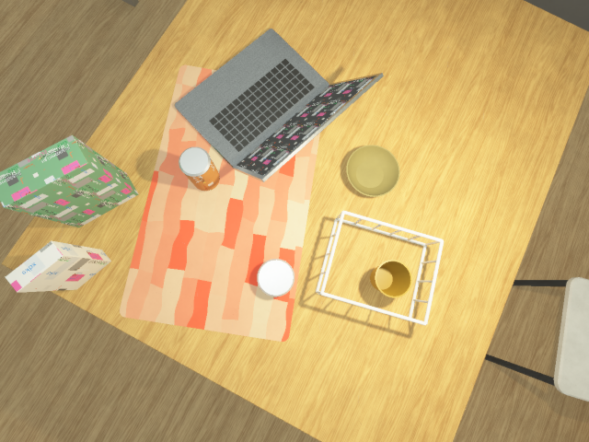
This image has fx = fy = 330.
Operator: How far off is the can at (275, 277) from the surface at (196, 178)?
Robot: 27.7 centimeters.
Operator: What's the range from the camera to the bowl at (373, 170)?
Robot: 82.4 centimeters.
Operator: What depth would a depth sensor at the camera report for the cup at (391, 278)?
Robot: 77.8 centimeters.
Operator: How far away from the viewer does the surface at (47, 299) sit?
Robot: 158.1 centimeters.
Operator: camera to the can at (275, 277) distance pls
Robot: 73.3 centimeters.
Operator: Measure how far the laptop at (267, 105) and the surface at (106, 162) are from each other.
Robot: 39.6 centimeters.
